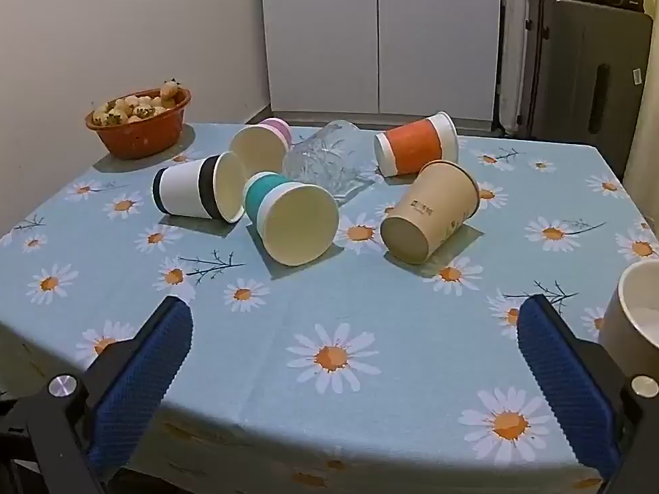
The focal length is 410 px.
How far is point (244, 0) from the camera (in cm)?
156.0
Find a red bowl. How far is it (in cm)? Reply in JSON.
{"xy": [141, 129], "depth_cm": 55.2}
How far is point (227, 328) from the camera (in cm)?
30.4
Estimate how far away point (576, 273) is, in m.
0.34
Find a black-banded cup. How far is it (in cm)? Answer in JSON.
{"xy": [198, 188], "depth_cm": 39.8}
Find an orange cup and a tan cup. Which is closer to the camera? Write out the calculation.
Orange cup: pixel (415, 144), depth ≈ 48.7 cm
Tan cup: pixel (429, 211), depth ≈ 35.0 cm
Compare the depths: 35.0 < 48.7
Closer to the camera: tan cup
